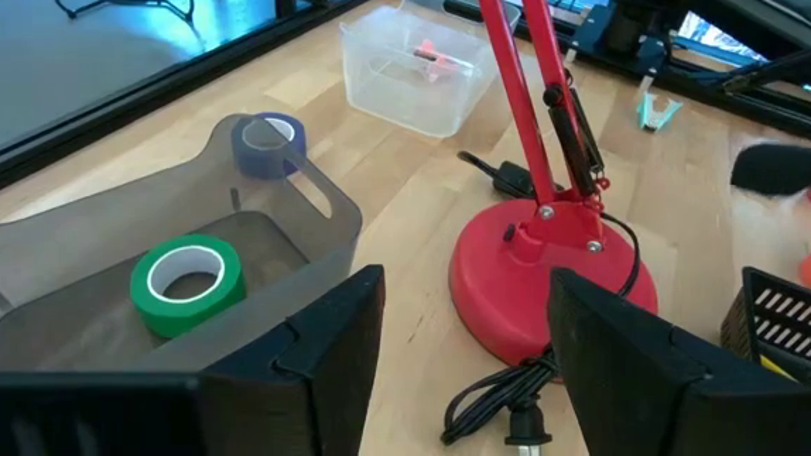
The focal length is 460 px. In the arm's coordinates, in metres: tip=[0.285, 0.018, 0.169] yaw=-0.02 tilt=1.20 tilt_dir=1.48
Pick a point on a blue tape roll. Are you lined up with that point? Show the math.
Blue tape roll: at (269, 143)
Where the gripper would land if lowered straight down: below the picture
Gap right in the picture ≈ -0.094 m
Gap up in the picture ≈ 0.181 m
Picture right, in the arm's axes = (cos(yaw), sin(yaw)) = (cos(-0.02), sin(-0.02)) = (1.000, -0.020)
Picture up, in the arm's axes = (-sin(yaw), cos(yaw)) = (0.020, 1.000)
Move = gap right · picture right + gap up · picture up = -0.094 · (1.000, -0.020) + 0.181 · (0.020, 1.000) = (-0.090, 0.183) m
Goal = tip + move = (0.285, 0.018) + (-0.090, 0.183) = (0.195, 0.201) m
Length of the move = √((-0.090)² + 0.183²) = 0.204 m
Lined up (within 0.02 m)? 0.204 ≥ 0.02, so no
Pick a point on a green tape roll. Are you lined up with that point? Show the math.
Green tape roll: at (184, 284)
Where the gripper would land if lowered straight down: below the picture
Gap right in the picture ≈ -0.131 m
Gap up in the picture ≈ 0.112 m
Picture right, in the arm's axes = (cos(yaw), sin(yaw)) = (cos(-0.02), sin(-0.02)) = (1.000, -0.020)
Picture up, in the arm's axes = (-sin(yaw), cos(yaw)) = (0.020, 1.000)
Move = gap right · picture right + gap up · picture up = -0.131 · (1.000, -0.020) + 0.112 · (0.020, 1.000) = (-0.129, 0.115) m
Goal = tip + move = (0.285, 0.018) + (-0.129, 0.115) = (0.156, 0.133) m
Length of the move = √((-0.129)² + 0.115²) = 0.173 m
Lined up (within 0.02 m)? 0.173 ≥ 0.02, so no
